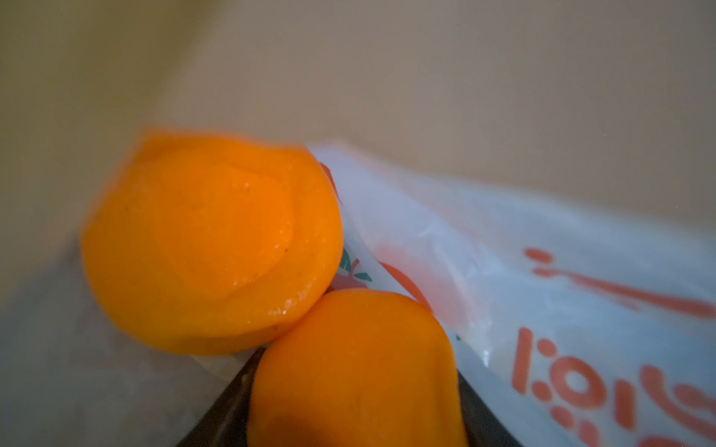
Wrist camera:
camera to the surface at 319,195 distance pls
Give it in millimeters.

80 mm

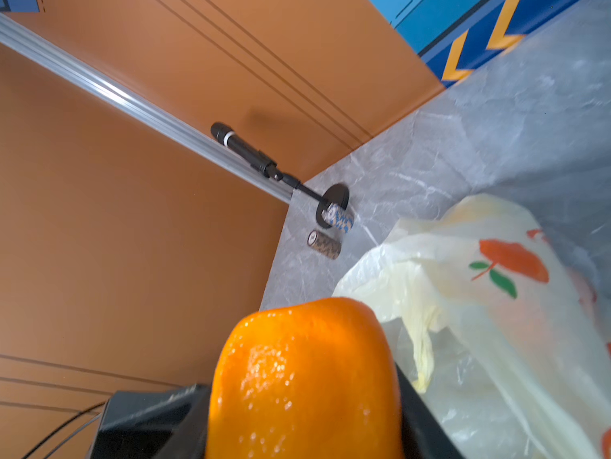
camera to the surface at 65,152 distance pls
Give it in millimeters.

686 mm

